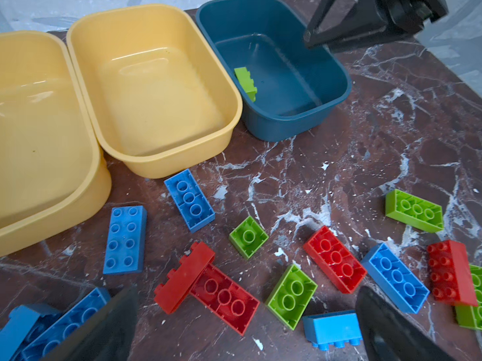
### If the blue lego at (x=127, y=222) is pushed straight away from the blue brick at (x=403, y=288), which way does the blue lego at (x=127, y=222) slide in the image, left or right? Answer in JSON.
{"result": "left"}

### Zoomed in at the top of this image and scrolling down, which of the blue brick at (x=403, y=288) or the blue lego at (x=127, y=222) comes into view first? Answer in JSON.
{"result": "the blue lego"}

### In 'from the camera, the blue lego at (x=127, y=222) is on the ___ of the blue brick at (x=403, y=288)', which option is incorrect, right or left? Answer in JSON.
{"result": "right"}

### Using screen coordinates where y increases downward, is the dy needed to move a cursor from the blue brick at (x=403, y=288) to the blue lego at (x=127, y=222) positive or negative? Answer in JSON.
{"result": "negative"}

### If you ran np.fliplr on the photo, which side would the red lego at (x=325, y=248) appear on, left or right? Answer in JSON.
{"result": "left"}

